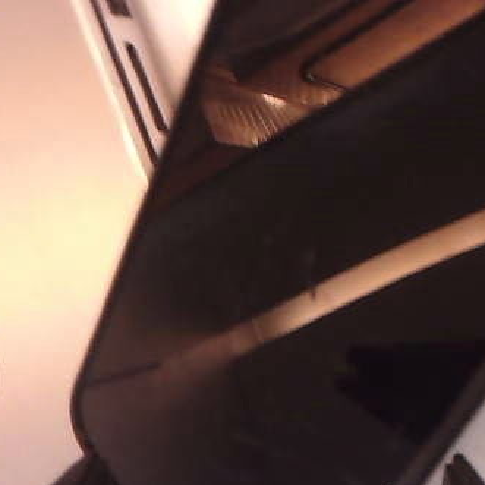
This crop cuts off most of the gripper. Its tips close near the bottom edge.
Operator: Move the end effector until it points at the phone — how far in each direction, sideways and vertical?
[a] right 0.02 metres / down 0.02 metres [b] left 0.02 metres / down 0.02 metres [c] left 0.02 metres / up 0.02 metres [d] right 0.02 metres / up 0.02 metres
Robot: [d] right 0.02 metres / up 0.02 metres
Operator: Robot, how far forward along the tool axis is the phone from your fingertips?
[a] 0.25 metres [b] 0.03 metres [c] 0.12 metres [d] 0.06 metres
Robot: [b] 0.03 metres
